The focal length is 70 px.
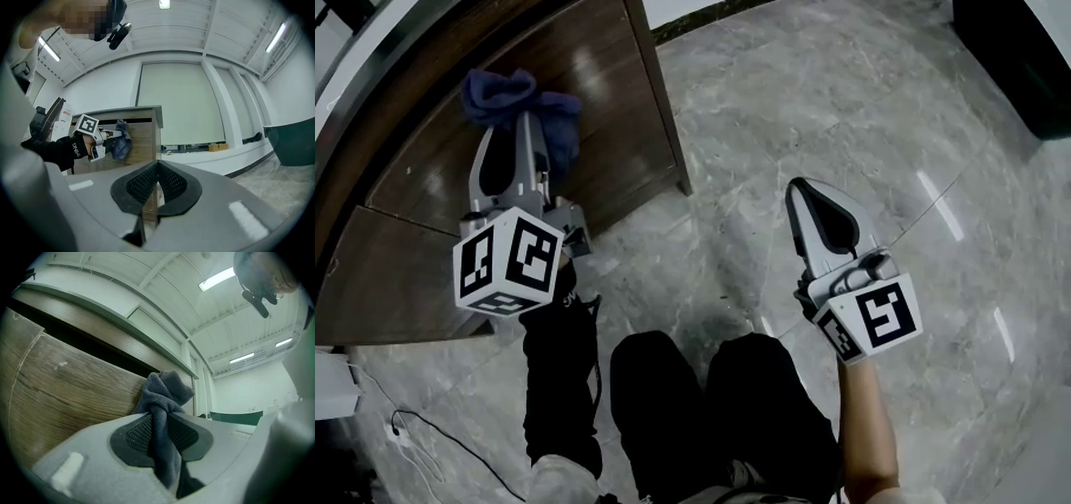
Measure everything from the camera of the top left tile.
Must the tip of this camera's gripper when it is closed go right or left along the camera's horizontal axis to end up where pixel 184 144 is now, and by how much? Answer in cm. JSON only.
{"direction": "right", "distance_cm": 36.2}

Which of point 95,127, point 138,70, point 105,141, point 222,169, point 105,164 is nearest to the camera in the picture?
point 95,127

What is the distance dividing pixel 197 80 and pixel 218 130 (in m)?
1.092

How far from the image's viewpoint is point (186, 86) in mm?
1281

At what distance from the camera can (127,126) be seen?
1.197 ft

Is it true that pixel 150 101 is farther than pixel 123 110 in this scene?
Yes

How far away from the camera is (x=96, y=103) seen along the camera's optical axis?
112.0 centimetres

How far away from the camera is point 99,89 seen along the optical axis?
1.232 metres

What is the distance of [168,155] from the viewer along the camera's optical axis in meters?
0.859

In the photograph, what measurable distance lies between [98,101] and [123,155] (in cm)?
140.3

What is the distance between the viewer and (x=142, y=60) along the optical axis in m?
1.497

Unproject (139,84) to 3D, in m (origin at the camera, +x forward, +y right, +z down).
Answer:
(1.370, -0.411, -0.785)

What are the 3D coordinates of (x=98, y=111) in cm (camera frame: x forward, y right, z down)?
(40.1, -40.5, -8.0)

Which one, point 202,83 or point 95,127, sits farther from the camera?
point 202,83

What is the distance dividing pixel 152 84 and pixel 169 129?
0.920 metres

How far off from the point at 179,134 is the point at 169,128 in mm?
172

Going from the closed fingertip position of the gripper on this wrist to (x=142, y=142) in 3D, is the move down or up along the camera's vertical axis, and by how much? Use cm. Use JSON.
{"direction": "down", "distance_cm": 3.6}

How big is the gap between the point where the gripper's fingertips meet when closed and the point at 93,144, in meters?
0.248

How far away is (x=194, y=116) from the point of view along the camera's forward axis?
3.608 ft

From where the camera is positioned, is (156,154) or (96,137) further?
(156,154)

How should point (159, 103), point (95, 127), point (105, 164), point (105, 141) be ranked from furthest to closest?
point (159, 103) → point (105, 164) → point (105, 141) → point (95, 127)

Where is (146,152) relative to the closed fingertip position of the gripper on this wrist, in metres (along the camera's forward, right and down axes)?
(0.210, -0.051, 0.078)

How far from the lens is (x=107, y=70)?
56.62 inches

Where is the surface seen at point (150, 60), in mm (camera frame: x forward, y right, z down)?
(1499, -236, -1572)

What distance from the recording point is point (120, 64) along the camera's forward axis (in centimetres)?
144.3

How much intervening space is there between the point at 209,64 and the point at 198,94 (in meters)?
0.985

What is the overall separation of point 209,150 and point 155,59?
2.206m
